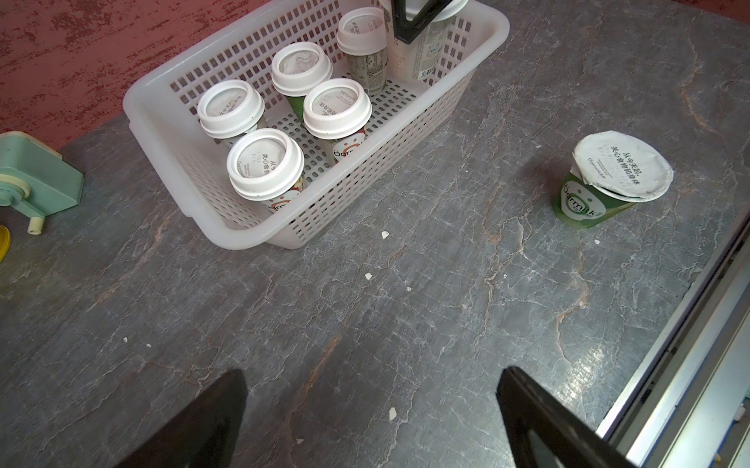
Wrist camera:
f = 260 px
Query: Determine the axial distance between the fingertips and the cup seen at <230, 106>.
A. 15 cm
B. 26 cm
Result: B
Query: Is the fingertip distance to the basket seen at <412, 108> shorter than 9.6 cm?
A. Yes
B. No
Result: B
Query: How far to the left or right of where the gripper is pointing is the cup seen at <230, 106>?
A. right by 16 cm
B. left by 16 cm
Result: B
